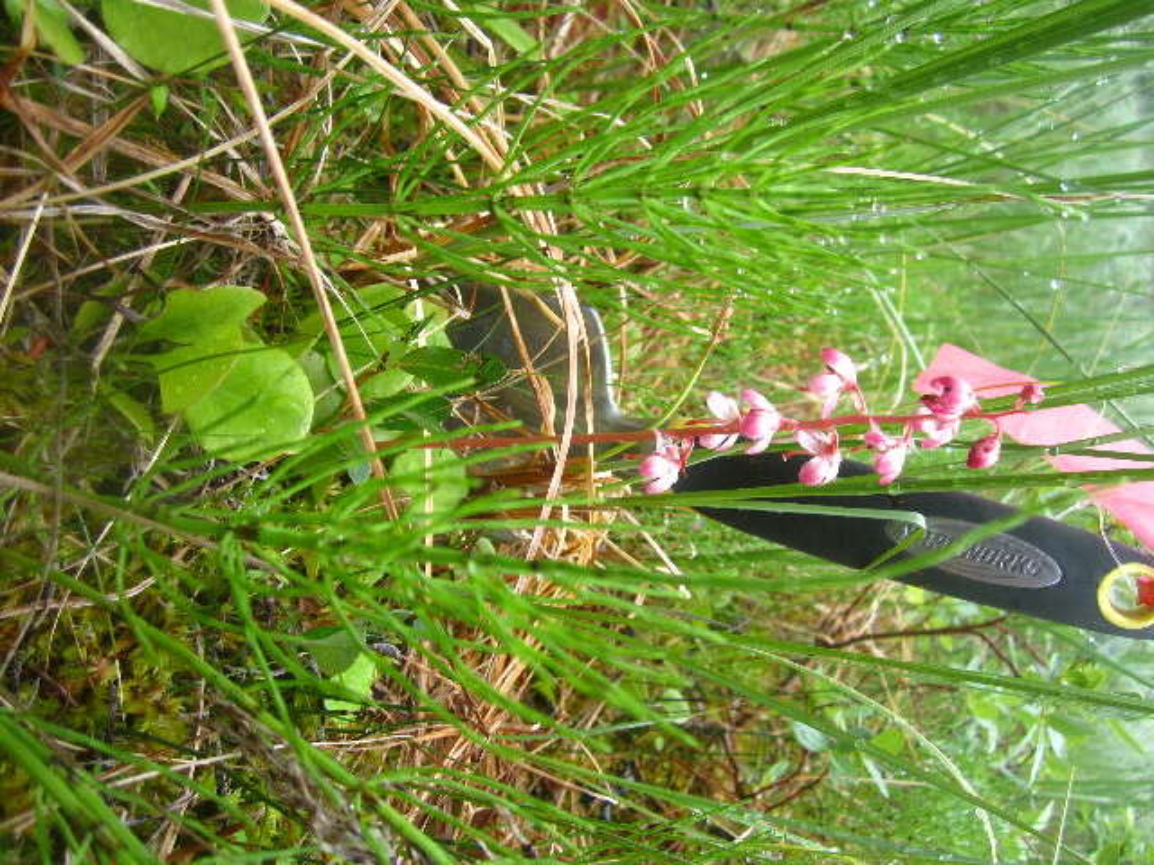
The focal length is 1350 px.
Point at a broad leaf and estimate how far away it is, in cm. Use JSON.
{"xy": [255, 408], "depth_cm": 35.3}
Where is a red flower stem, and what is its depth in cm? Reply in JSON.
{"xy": [704, 431], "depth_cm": 35.2}
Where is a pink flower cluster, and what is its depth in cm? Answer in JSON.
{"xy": [824, 431], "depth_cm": 34.7}
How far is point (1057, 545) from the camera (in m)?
0.409
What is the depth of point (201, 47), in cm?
32.7
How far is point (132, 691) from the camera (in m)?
0.367
